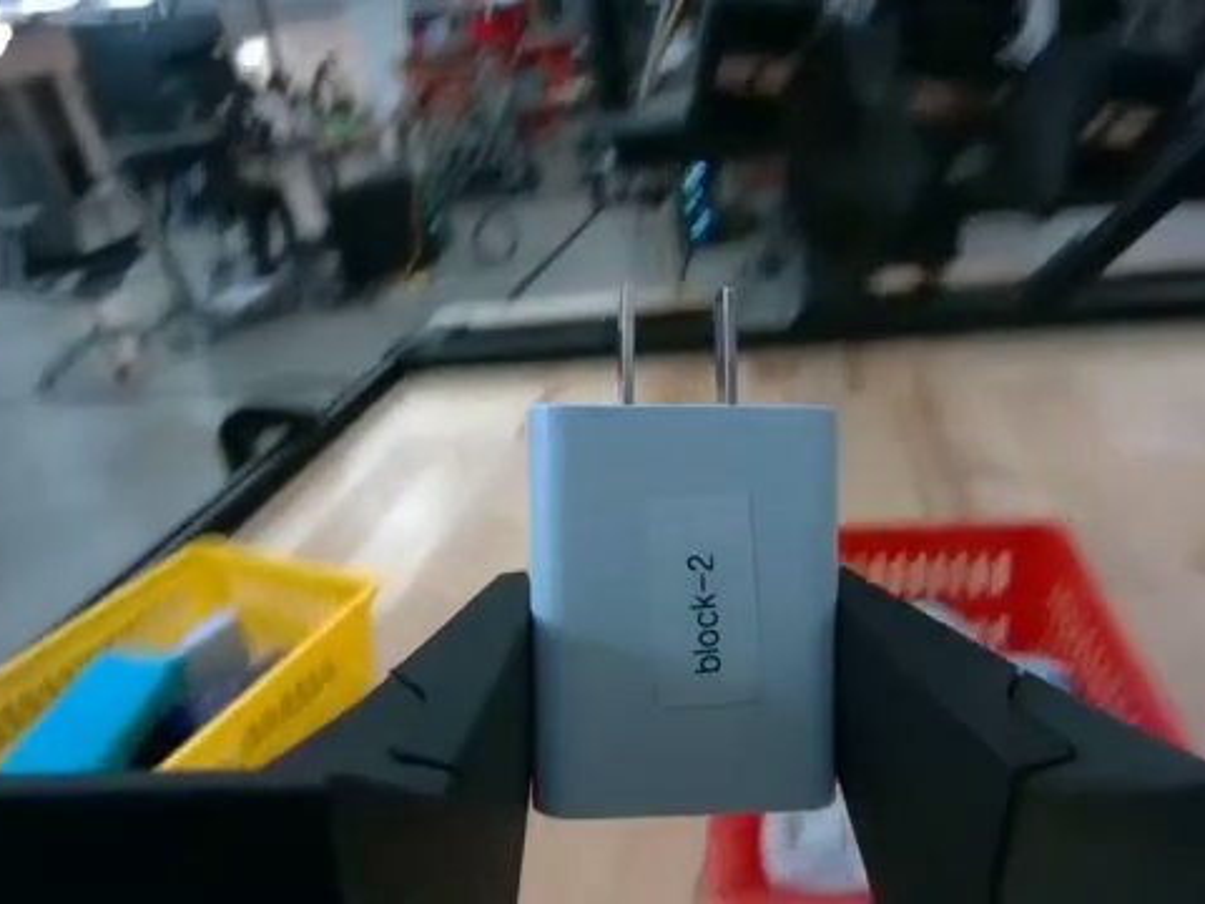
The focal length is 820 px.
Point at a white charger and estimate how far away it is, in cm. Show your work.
Pixel: (686, 500)
Edge pixels: (530, 556), (834, 549)
Size in the image = sqrt((834 - 530)^2 + (556 - 549)^2) = 304 px
Actual size ≈ 3.3 cm
Distance from the camera = focal length * actual size / size in the image = 820 * 3.3 / 304 = 8.9 cm
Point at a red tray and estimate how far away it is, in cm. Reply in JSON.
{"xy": [1002, 573], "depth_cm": 27.3}
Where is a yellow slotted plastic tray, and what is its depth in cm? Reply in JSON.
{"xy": [299, 603], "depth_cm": 32.9}
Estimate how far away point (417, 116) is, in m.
4.889
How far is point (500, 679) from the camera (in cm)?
7.6
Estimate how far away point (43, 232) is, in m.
3.452
